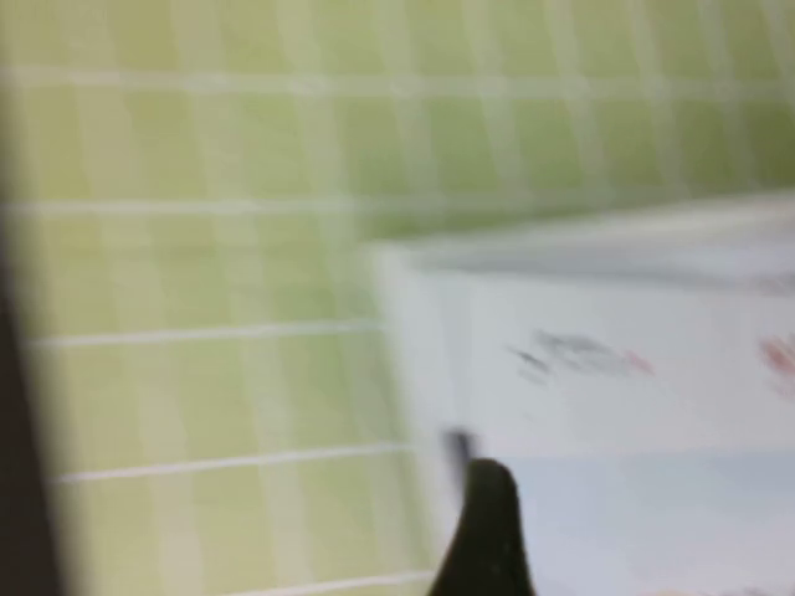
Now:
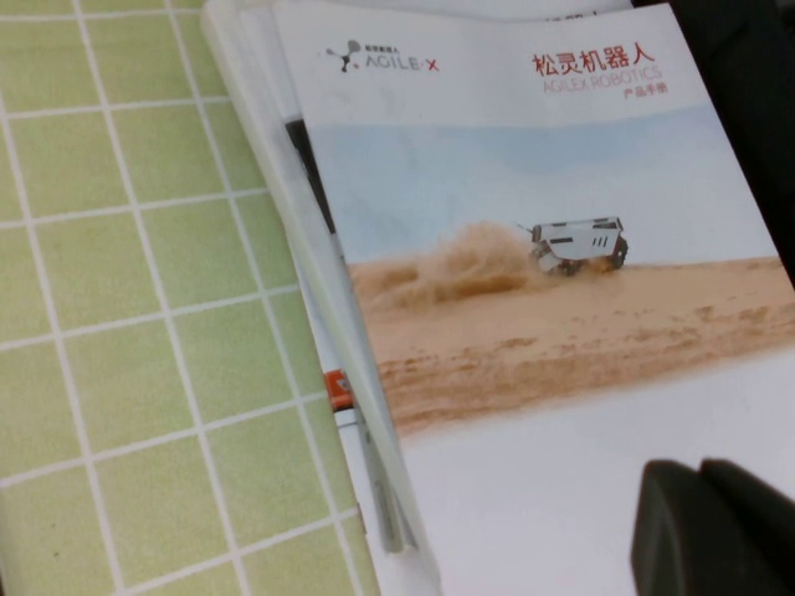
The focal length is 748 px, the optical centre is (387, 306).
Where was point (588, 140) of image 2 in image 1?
out of view
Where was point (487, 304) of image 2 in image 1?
out of view
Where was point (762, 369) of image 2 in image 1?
out of view
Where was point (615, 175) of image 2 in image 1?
out of view
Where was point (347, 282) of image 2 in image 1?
out of view
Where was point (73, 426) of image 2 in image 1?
out of view
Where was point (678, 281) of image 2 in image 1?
out of view
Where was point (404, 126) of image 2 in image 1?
[589, 455]
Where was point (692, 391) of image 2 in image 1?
out of view
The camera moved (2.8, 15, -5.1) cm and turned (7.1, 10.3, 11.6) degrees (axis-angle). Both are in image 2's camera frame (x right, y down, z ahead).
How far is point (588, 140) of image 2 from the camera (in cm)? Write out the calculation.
Same point in image 1: out of view, so can't triangulate
Depth by eye ≈ 35.3 cm
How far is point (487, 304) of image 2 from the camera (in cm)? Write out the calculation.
Same point in image 1: out of view, so can't triangulate
Depth by eye ≈ 29.7 cm
